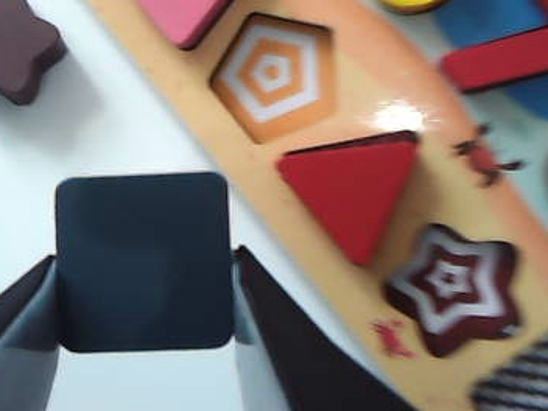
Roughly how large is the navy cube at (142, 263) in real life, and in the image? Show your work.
True span ≈ 3.2 cm
Opposite edges: (139, 174), (146, 352)
Apparent span = sqrt((146 - 139)^2 + (352 - 174)^2) = 178 px
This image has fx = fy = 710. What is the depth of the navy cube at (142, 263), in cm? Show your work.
Distance = focal length * true span / apparent span = 710 * 3.2 / 178 = 12.8 cm
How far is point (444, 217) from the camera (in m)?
0.187
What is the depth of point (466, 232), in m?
0.186
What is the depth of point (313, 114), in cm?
19.6
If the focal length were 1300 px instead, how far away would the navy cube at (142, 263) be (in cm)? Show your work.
Distance = focal length * true span / apparent span = 1300 * 3.2 / 178 = 23.4 cm
